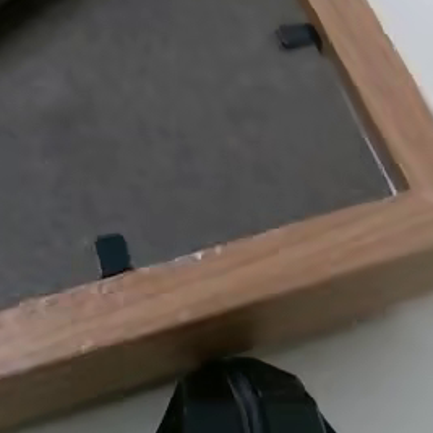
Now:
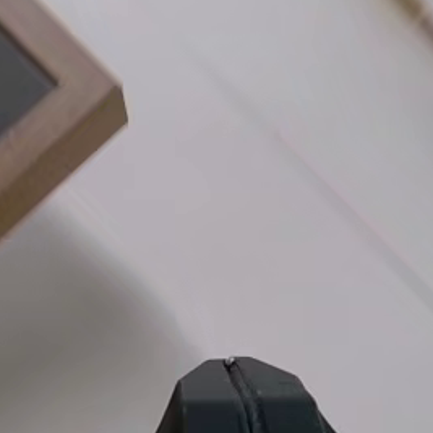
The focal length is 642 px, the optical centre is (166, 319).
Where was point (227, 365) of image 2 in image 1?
on the gripper
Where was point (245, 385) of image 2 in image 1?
on the gripper
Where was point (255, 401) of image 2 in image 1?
on the gripper
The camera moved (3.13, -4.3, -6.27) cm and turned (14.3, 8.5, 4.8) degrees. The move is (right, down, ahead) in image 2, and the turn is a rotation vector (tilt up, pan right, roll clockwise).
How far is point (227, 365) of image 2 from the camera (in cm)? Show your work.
Same point in image 1: it moves with the camera, so can't triangulate
Depth ≈ 9.2 cm
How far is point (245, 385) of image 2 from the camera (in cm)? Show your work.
Same point in image 1: it moves with the camera, so can't triangulate
Depth ≈ 8.1 cm
